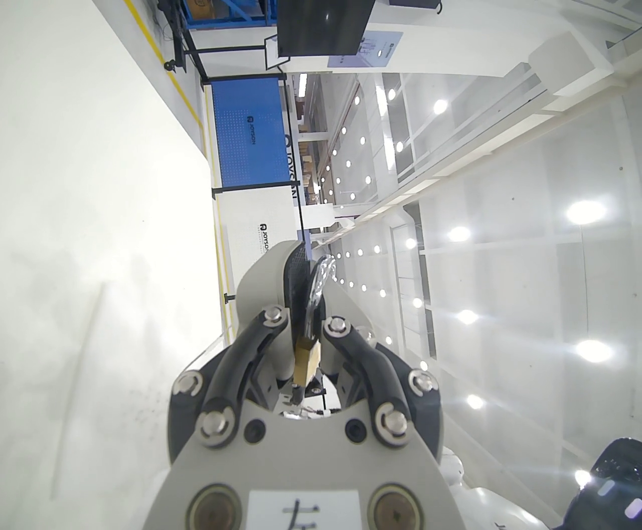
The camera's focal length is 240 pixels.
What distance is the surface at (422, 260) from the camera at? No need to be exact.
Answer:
Approximately 566 cm.
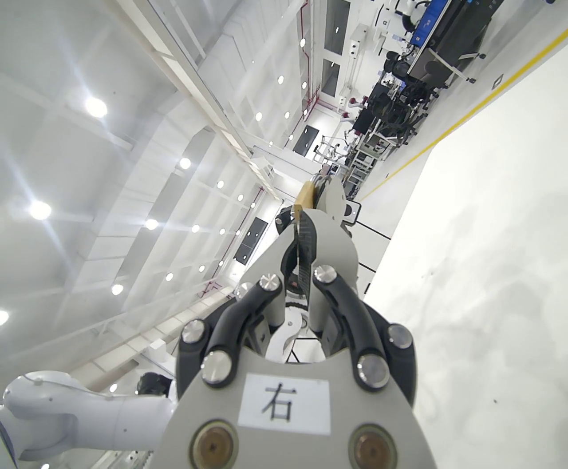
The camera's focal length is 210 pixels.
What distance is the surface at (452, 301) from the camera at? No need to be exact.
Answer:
Approximately 26 cm.
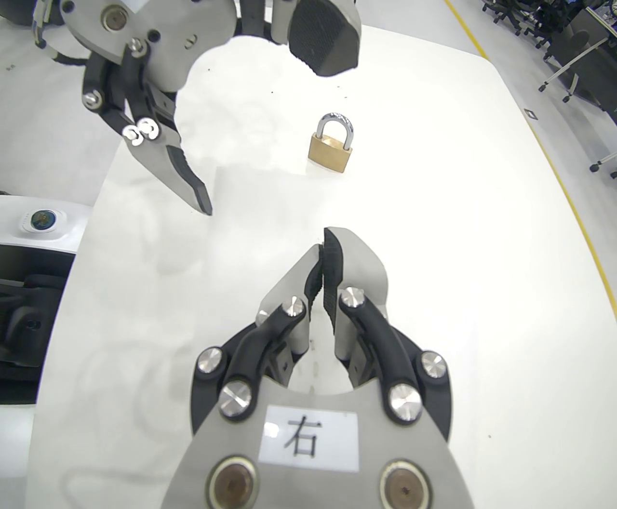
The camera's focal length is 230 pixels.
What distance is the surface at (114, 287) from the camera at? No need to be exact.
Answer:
Approximately 18 cm.
